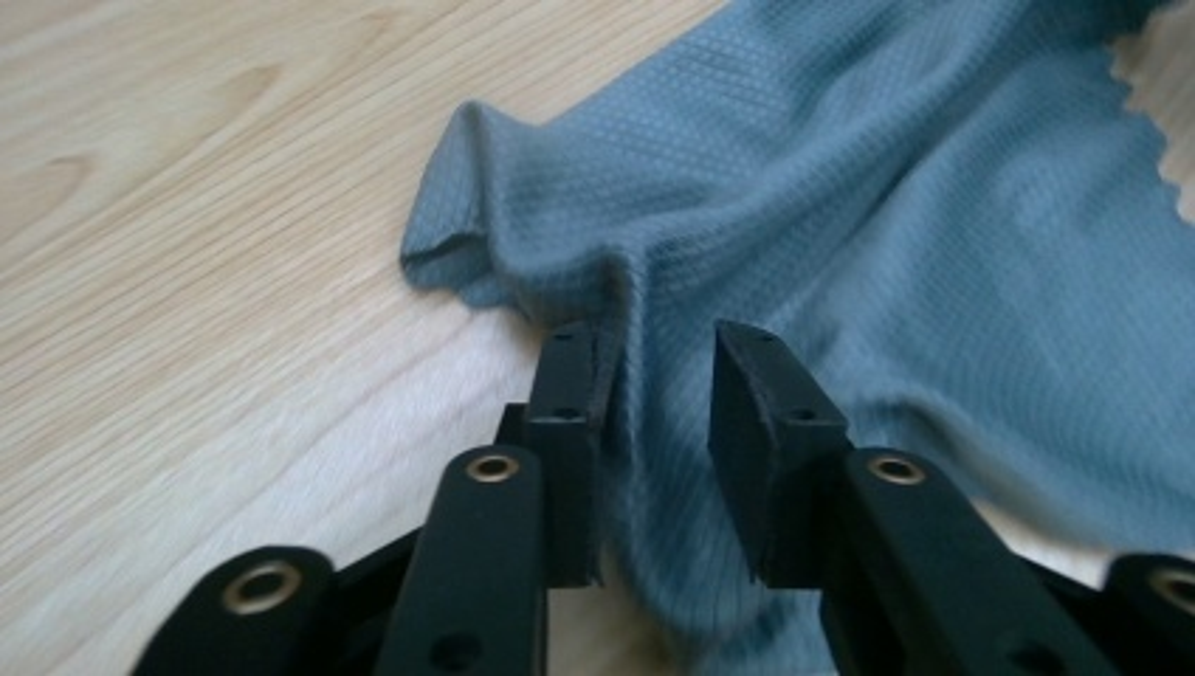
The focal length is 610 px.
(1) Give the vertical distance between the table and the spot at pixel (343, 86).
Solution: Its height is 0 millimetres.
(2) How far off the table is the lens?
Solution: It's 121 millimetres up.
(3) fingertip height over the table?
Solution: I'd estimate 16 millimetres.
